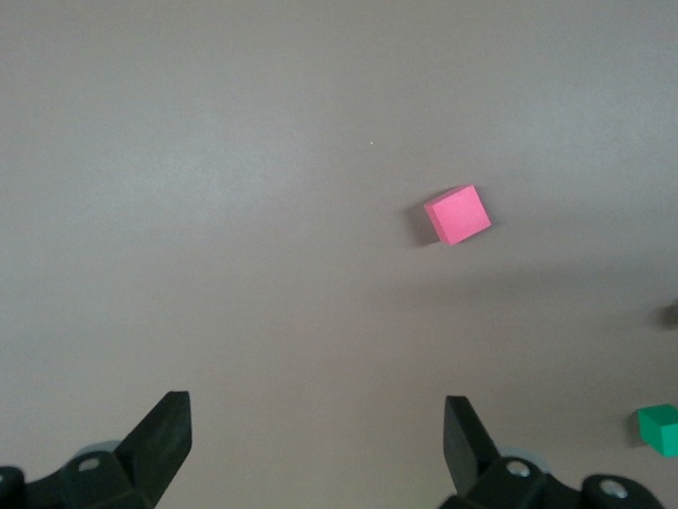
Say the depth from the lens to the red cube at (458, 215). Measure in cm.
56.0 centimetres.
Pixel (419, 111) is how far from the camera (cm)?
60.1 centimetres.
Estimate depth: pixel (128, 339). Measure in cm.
65.6 centimetres.
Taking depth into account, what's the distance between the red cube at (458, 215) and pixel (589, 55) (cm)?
29.4 centimetres.
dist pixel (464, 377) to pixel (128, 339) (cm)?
51.5 centimetres.
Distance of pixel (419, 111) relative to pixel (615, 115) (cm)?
27.5 centimetres.
